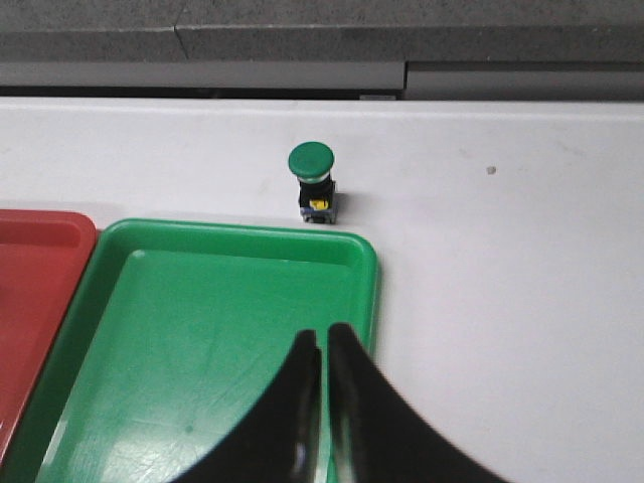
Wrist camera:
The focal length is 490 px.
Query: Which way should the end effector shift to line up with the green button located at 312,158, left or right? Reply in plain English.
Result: The green button located at 312,158 is positioned to the gripper's left.
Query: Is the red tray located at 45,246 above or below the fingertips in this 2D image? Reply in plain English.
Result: In the 2D image, the red tray located at 45,246 is above the fingertips.
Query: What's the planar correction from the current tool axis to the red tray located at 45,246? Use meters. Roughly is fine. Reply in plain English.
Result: Aligning the claw with the red tray located at 45,246 in gripper coordinates takes 0.27m to the left and 0.11m down.
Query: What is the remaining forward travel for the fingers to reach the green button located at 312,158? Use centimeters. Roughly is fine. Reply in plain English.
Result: In the pointing direction, the distance still to close between the jaws and the green button located at 312,158 is 30cm.
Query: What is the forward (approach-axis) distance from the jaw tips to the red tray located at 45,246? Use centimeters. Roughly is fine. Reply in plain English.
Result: The along-axis distance from the fingertips to the red tray located at 45,246 works out to 34cm.
